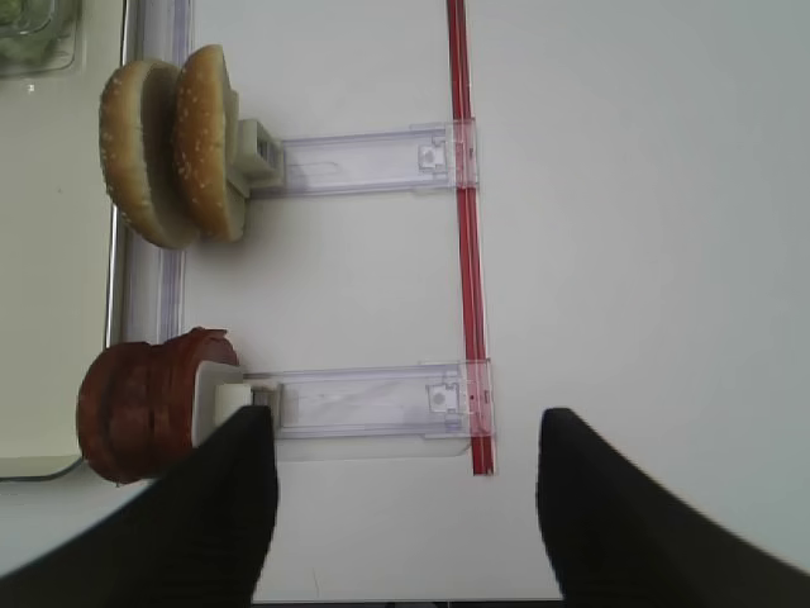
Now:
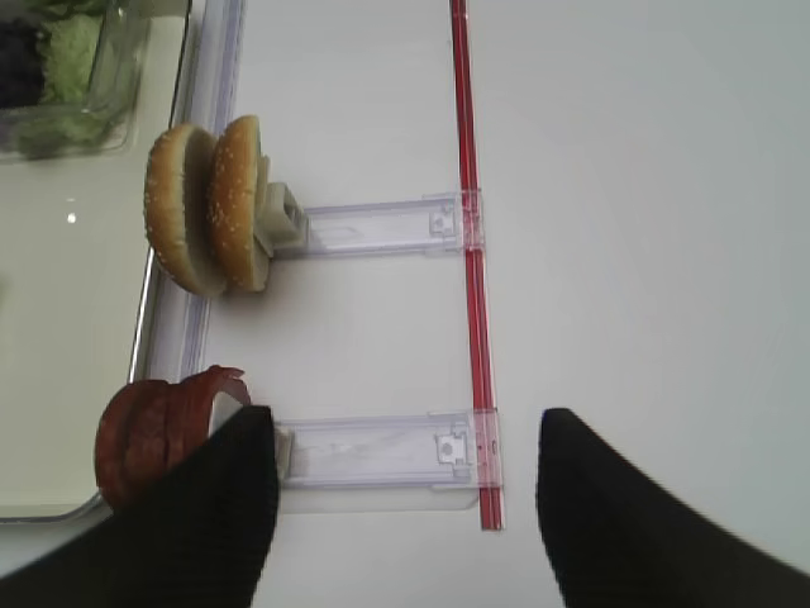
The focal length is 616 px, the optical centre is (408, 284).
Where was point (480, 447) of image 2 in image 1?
[472, 397]
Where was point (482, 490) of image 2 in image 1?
[474, 439]
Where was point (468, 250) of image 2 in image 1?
[461, 188]
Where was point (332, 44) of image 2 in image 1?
out of view
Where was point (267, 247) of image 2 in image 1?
[242, 188]
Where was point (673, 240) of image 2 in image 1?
[679, 174]
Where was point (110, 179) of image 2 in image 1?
[62, 104]
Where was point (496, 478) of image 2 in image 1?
[489, 427]
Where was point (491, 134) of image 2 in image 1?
[485, 49]
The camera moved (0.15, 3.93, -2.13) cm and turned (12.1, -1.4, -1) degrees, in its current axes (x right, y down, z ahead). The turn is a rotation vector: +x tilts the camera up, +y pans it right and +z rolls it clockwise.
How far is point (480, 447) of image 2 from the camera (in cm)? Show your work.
Match in image 1: (472, 397)
Lens distortion: small
Without the rotation = (472, 397) rotated by (-12.1, 1.4, 1) degrees = (489, 541)
Parallax in y = 541 - 447 = 94 px
Pixels from centre = 541 - 284 = 257 px
Depth = (focal length * move down - pixels from centre * move ahead) / parallax = (616 * 3.93 - 257 * (-2.13)) / 94 = (2420.88 - (-547.41)) / 94 = 2968.29 / 94 = 31.6 cm
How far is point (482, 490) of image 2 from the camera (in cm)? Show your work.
Match in image 1: (474, 439)
Lens distortion: small
Without the rotation = (474, 439) rotated by (-12.1, 1.4, 1) degrees = (491, 590)
Parallax in y = 590 - 490 = 100 px
Pixels from centre = 590 - 284 = 306 px
Depth = (focal length * move down - pixels from centre * move ahead) / parallax = (616 * 3.93 - 306 * (-2.13)) / 100 = (2420.88 - (-651.78)) / 100 = 3072.66 / 100 = 30.7 cm
